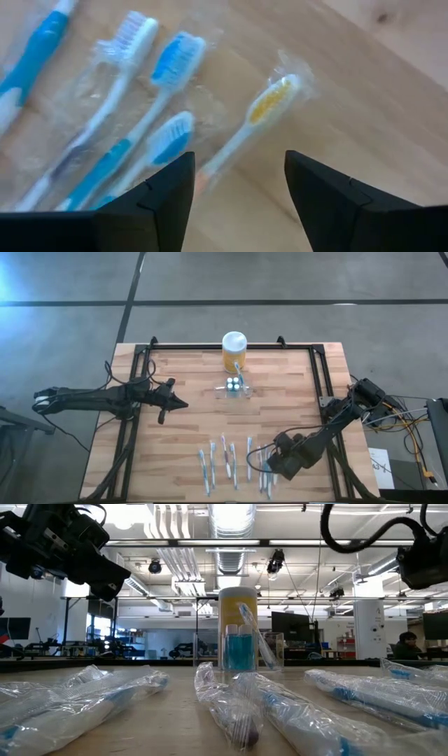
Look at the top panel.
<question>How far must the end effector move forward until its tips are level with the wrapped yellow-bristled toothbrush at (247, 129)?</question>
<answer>It's 1.7 centimetres.</answer>
